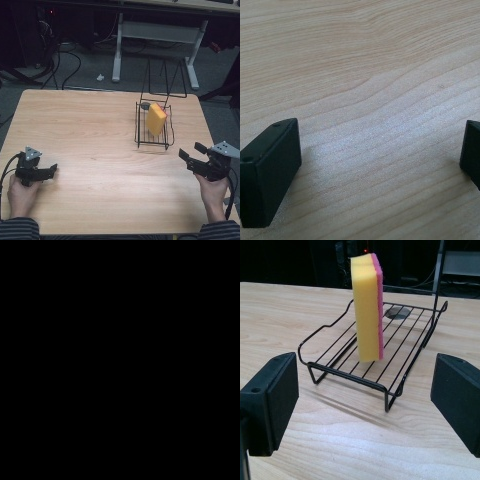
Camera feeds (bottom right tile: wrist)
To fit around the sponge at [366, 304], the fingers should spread 2.8 cm.
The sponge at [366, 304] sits 22.2 cm from the camera.
